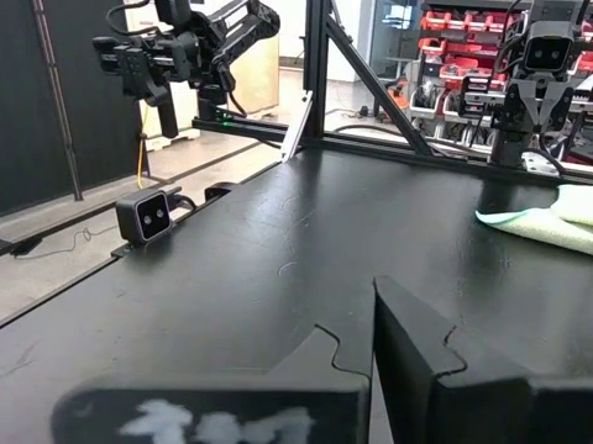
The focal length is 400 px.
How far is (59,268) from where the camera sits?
1.95 meters

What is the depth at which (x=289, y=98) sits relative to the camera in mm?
4570

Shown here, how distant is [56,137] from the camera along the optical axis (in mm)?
2397

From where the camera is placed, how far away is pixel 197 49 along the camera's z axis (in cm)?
78.9

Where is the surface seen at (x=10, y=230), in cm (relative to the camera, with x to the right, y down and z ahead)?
(-149.8, 4.3, 223.2)

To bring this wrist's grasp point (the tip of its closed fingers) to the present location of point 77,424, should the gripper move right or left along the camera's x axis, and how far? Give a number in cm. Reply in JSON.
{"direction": "left", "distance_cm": 4.0}

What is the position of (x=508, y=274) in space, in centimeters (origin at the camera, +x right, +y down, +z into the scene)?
(21.9, 5.4, 39.2)

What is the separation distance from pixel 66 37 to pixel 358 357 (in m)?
2.77

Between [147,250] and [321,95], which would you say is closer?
[147,250]

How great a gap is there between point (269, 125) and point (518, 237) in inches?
21.56

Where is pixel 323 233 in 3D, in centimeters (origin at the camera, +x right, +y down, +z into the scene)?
(3.2, 1.4, 46.1)

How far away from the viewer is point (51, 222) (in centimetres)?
233.5

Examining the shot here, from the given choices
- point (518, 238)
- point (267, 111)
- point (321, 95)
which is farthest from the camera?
point (267, 111)

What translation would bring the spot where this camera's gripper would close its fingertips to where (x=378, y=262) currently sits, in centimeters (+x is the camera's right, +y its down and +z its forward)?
(6.5, 2.3, 30.1)

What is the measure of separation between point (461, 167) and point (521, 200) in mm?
136

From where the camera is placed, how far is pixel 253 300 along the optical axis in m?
0.35

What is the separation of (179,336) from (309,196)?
29.6cm

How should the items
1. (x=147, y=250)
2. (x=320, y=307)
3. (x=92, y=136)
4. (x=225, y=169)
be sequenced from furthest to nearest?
(x=225, y=169) > (x=92, y=136) > (x=147, y=250) > (x=320, y=307)

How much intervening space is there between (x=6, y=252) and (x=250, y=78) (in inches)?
98.60

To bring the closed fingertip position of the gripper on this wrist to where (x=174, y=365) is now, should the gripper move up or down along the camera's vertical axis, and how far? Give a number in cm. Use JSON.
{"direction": "down", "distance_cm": 8.0}

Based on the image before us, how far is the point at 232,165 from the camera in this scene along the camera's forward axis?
10.877 feet

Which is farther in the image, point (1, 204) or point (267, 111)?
point (267, 111)

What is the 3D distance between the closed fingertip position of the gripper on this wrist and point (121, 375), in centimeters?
23.1

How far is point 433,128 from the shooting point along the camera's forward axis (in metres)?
2.34

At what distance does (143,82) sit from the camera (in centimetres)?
73.9

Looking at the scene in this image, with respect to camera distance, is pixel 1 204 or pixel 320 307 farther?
pixel 1 204

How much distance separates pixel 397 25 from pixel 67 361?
4.67 metres
